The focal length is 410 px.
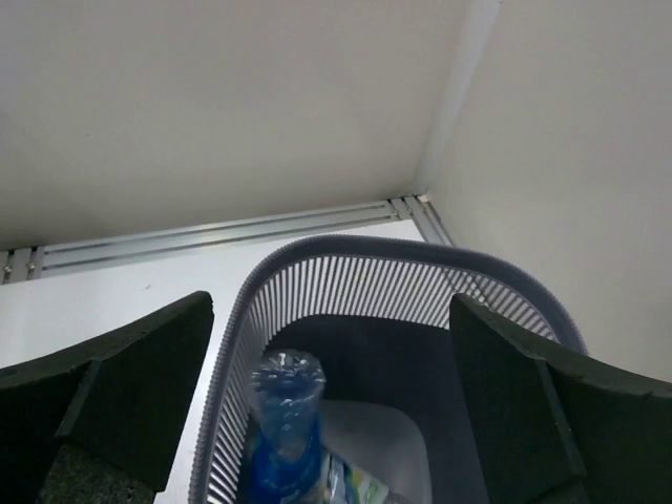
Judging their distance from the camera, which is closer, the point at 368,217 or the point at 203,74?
the point at 203,74

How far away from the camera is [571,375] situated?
2.96 inches

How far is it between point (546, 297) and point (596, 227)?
217 millimetres

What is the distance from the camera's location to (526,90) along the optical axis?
1.720 feet

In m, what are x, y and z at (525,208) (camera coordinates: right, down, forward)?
(0.245, -0.055, 0.558)

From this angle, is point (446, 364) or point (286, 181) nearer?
point (446, 364)

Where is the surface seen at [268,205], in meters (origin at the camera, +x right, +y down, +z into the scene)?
(-0.135, -0.076, 0.722)

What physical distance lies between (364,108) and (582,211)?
34.0 cm

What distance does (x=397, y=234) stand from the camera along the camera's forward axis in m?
0.723

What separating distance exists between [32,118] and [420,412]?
570mm

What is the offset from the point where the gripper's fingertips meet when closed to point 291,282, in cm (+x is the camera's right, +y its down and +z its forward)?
(-3.5, 0.7, 16.5)

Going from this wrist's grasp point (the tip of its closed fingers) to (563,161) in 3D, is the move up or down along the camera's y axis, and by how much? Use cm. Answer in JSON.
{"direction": "up", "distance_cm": 12.3}

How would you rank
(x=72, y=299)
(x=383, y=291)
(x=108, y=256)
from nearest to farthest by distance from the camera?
(x=383, y=291) → (x=72, y=299) → (x=108, y=256)

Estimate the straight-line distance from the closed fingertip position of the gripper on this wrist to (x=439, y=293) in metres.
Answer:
0.213

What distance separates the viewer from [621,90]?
1.333 feet

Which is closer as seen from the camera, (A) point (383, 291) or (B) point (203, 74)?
(A) point (383, 291)

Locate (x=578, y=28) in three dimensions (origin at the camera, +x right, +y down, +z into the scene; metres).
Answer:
(0.252, -0.238, 0.441)

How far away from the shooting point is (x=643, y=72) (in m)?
0.384

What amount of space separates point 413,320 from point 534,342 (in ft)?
0.925

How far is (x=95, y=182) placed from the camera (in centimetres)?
58.2

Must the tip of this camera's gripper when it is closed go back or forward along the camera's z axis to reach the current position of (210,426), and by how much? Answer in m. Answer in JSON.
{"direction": "forward", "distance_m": 0.077}

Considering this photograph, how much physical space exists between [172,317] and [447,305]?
10.84 inches

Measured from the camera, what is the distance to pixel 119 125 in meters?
0.531

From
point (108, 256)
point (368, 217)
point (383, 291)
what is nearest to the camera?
point (383, 291)

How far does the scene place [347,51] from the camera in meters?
0.556

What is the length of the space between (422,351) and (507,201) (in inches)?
11.89

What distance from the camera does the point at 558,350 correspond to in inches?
3.64
